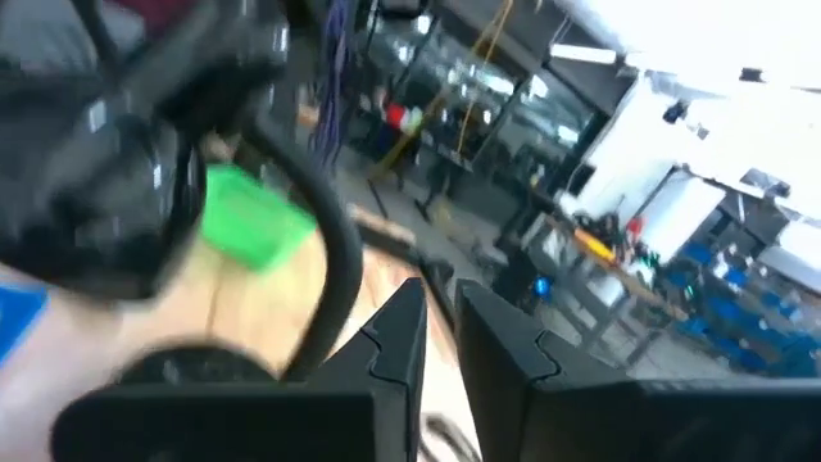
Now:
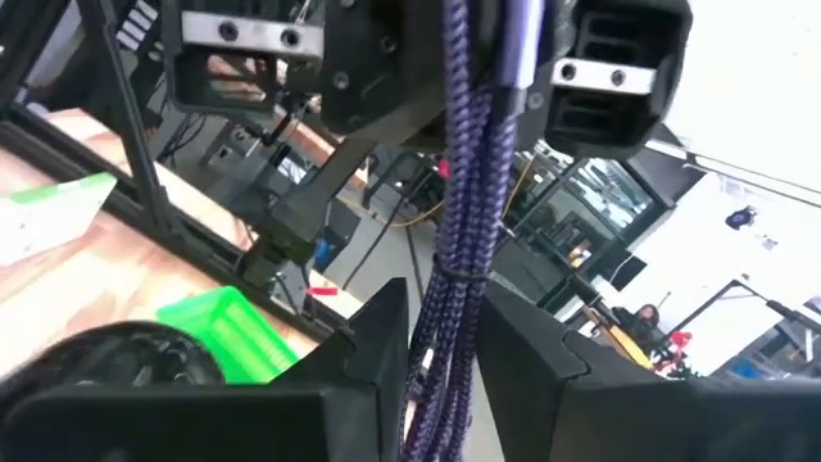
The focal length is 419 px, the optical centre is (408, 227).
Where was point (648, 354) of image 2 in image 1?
[610, 249]
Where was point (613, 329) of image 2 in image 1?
[577, 231]
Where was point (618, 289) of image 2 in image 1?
[576, 194]
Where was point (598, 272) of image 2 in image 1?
[557, 187]
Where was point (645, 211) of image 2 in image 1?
[589, 125]
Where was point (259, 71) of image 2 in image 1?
out of view
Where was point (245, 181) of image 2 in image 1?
hidden
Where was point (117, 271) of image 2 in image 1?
hidden
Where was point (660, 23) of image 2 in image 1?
moved
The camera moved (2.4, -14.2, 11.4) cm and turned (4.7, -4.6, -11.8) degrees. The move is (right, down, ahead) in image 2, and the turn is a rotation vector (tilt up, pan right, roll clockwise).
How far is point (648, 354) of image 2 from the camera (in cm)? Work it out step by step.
Match in image 1: (610, 249)
Lens distortion: small
Without the rotation = (610, 249) rotated by (-4.7, 4.6, 11.8) degrees = (643, 332)
Disparity in y = 332 − 354 = -22 px
Pixels from centre = 332 − 227 = 105 px
Depth = (focal length × move down − pixels from centre × move ahead) ÷ disparity = (419 × (-14.2) − 105 × 11.4) ÷ (-22) = (-5949.8 − 1197) ÷ (-22) = -7146.8 ÷ (-22) = 324.9 cm
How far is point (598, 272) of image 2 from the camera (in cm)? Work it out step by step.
Match in image 1: (557, 187)
Lens distortion: small
Without the rotation = (557, 187) rotated by (-4.7, 4.6, 11.8) degrees = (597, 256)
Disparity in y = 256 − 272 = -16 px
Pixels from centre = 256 − 227 = 29 px
Depth = (focal length × move down − pixels from centre × move ahead) ÷ disparity = (419 × (-14.2) − 29 × 11.4) ÷ (-16) = (-5949.8 − 330.6) ÷ (-16) = -6280.4 ÷ (-16) = 392.5 cm
